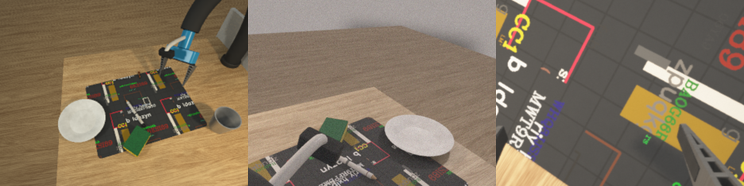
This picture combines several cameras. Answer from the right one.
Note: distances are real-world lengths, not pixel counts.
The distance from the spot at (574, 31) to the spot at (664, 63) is 8cm.
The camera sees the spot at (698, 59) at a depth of 17cm.
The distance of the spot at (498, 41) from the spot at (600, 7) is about 10cm.
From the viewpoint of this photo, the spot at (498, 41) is 20cm away.
